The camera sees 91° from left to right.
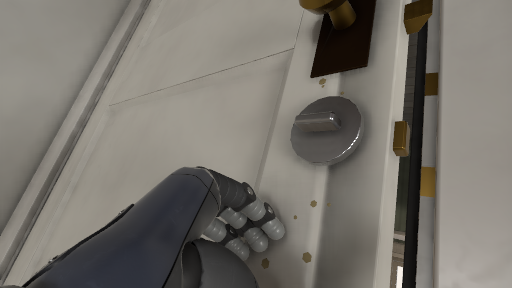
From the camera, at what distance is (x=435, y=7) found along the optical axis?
1.107ft

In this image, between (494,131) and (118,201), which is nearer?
(494,131)

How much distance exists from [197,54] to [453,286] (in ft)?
1.470

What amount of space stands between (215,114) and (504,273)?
0.325 metres

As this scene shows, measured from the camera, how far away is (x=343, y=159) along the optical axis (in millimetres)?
193

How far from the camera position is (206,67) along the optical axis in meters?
0.401

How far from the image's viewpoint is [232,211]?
190 millimetres

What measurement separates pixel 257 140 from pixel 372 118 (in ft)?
0.401

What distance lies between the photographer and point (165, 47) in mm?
566

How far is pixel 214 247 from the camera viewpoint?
97 mm

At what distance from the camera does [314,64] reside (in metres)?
0.252

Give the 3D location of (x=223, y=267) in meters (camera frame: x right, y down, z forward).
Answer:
(-0.012, 0.045, 0.093)

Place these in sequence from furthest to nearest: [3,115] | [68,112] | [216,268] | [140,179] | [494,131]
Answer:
[68,112], [3,115], [140,179], [494,131], [216,268]

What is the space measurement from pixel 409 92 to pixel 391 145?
177.6 centimetres

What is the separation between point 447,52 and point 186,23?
0.475 m

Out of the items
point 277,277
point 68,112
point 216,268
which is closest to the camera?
point 216,268

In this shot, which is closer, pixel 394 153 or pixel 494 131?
pixel 394 153

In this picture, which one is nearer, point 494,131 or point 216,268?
point 216,268

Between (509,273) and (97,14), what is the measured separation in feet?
3.551

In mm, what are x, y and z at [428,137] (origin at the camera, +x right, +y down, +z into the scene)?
(190, -7, 278)

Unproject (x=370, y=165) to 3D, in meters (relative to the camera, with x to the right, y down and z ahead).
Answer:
(0.082, 0.015, 0.180)

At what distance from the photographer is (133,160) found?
17.80 inches

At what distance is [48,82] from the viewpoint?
72.2 centimetres
